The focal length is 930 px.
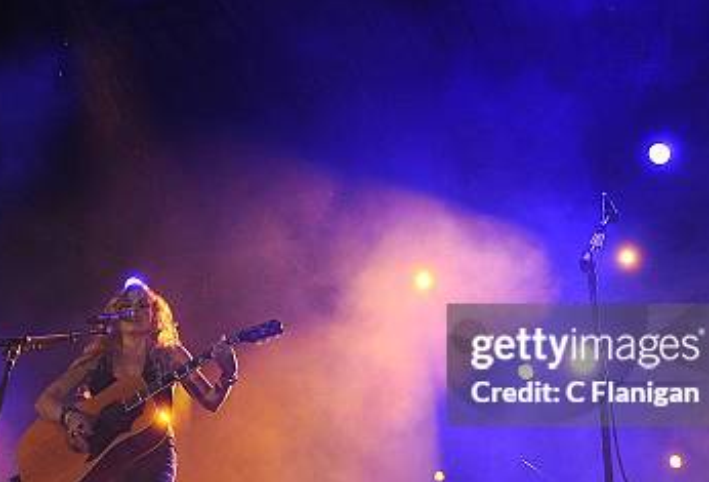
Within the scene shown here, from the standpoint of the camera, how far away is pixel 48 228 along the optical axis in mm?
10673

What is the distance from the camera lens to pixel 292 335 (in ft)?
36.9

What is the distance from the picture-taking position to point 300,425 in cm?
1115

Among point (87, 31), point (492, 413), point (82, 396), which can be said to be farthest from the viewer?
point (492, 413)

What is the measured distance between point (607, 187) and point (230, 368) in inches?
289

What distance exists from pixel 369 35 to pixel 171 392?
241 inches

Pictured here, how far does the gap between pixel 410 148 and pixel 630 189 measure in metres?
2.68

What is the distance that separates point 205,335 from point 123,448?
683 cm

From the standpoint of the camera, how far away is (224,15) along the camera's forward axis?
9338mm

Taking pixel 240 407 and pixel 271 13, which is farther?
pixel 240 407

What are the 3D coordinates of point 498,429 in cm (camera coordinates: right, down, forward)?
(170, 222, 1108)

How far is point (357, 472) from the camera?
1091 centimetres

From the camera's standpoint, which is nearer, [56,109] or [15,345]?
[15,345]

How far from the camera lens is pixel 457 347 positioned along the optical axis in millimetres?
10576

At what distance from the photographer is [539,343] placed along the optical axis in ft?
34.8

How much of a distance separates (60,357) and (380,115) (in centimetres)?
465

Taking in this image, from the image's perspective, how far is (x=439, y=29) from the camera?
9.89 m

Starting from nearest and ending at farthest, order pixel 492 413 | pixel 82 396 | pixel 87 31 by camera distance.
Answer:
1. pixel 82 396
2. pixel 87 31
3. pixel 492 413

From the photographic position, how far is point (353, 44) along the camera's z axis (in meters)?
10.1

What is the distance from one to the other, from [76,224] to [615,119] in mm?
6354

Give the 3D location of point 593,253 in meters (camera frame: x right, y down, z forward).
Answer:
(1.22, 0.06, 4.78)

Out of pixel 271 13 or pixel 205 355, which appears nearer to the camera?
pixel 205 355

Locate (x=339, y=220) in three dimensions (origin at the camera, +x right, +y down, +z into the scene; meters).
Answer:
(-0.19, -0.25, 11.34)
